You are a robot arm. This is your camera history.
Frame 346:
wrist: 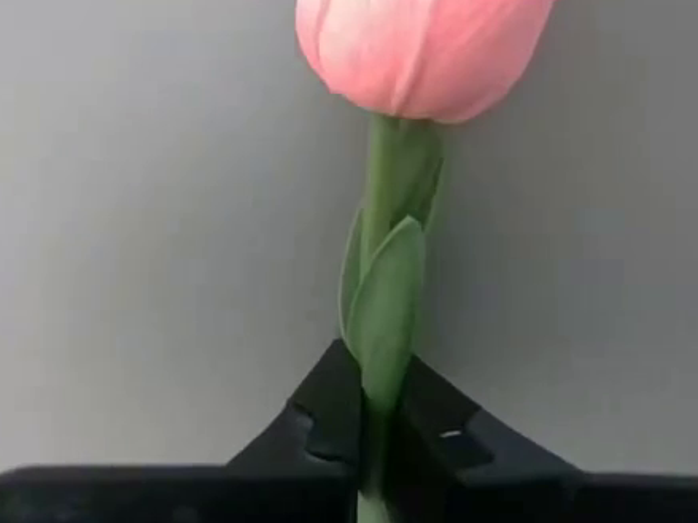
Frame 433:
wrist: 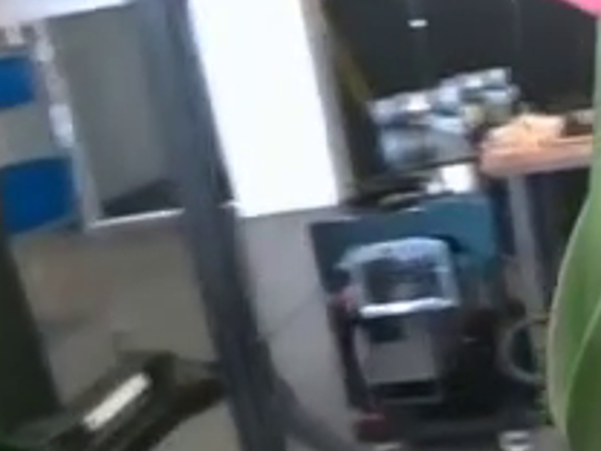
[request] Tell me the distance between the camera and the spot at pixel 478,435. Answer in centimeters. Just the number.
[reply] 301.6
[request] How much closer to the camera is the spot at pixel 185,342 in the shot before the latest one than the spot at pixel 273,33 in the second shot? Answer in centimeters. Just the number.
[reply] 508.8
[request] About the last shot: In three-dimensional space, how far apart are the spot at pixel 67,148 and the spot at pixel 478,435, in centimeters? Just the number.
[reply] 273.3
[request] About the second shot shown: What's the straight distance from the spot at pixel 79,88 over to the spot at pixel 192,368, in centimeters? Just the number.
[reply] 398.1
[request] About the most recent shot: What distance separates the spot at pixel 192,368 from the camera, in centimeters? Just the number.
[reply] 116.5
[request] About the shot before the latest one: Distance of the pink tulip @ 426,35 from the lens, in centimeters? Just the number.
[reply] 7.4
